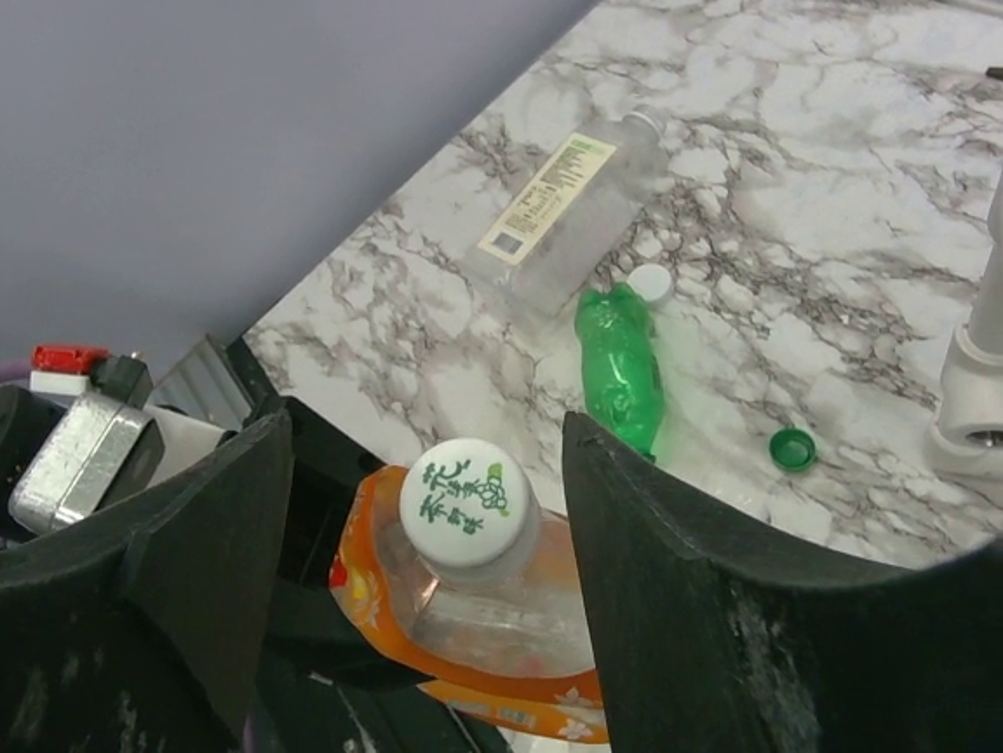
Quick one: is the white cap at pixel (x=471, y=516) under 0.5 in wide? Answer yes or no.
no
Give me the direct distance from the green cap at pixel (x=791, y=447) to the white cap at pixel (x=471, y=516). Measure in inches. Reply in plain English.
Around 16.2 in, point to point.
